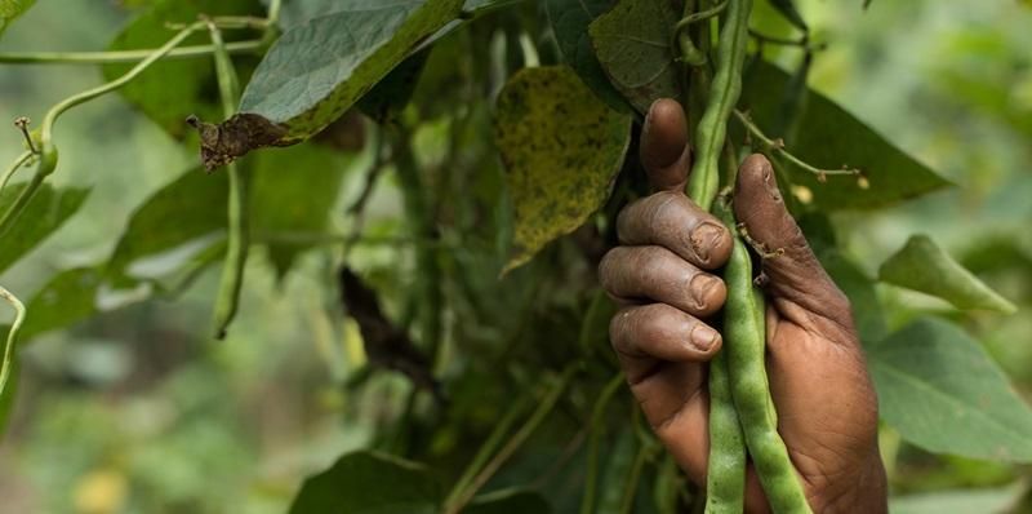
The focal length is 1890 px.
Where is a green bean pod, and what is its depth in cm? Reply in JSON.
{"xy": [234, 200], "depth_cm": 73.2}
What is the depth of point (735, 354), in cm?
57.8
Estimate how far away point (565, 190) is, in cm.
67.0
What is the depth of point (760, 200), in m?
0.579
